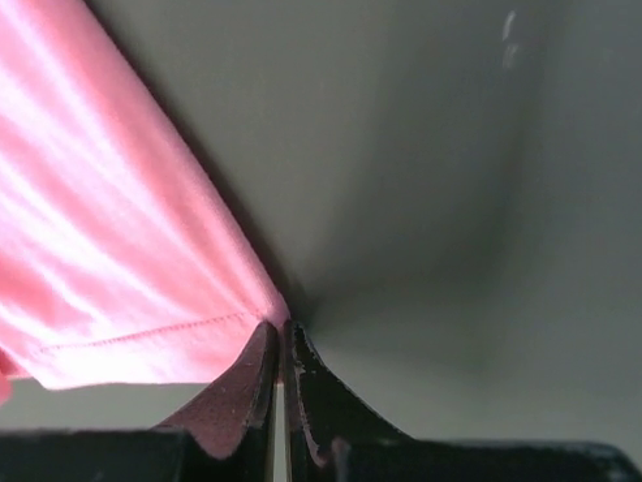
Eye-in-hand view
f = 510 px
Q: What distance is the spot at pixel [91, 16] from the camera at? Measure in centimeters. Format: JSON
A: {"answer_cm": 11.8}
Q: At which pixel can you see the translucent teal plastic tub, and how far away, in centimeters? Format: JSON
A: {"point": null, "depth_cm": null}
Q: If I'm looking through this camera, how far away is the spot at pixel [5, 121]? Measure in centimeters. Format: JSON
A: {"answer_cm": 13.5}
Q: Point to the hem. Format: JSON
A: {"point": [151, 357]}
